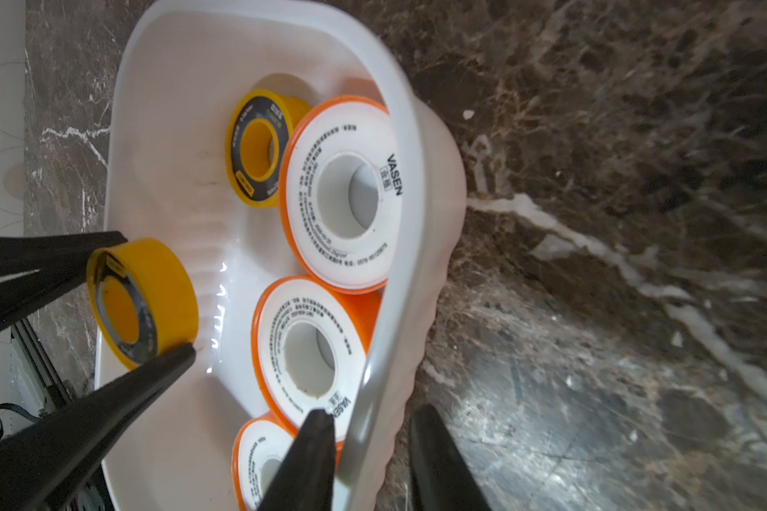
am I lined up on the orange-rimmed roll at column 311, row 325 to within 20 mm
no
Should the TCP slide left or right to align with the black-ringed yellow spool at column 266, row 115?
left
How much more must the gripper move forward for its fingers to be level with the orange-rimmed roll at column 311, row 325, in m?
0.063 m
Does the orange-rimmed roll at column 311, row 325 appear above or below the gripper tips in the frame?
above
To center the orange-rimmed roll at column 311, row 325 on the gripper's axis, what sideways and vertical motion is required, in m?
0.028 m left, 0.023 m down
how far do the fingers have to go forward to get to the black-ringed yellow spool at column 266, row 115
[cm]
11.0 cm
